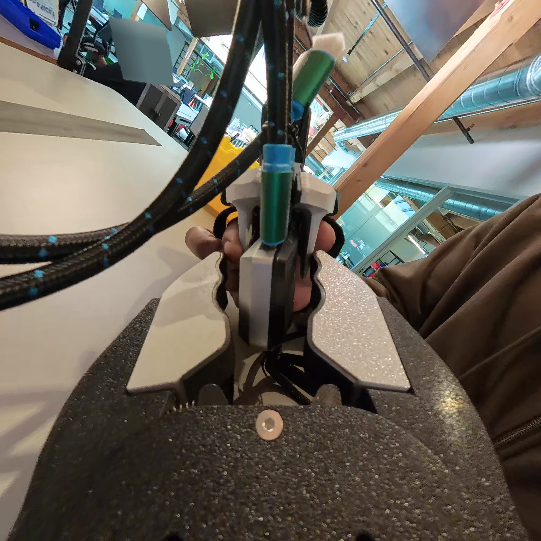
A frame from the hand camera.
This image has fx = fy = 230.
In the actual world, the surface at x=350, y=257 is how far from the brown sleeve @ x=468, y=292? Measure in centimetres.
Looks like 410.9 centimetres.
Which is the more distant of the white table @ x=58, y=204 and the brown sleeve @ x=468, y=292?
The brown sleeve is more distant.
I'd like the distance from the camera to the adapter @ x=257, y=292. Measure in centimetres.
9.8 centimetres, roughly.
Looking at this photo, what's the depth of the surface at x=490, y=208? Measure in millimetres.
I'd estimate 2586 millimetres.
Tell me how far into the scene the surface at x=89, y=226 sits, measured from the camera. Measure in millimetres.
193 millimetres from the camera.
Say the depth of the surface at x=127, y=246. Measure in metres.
Maybe 0.063 metres.
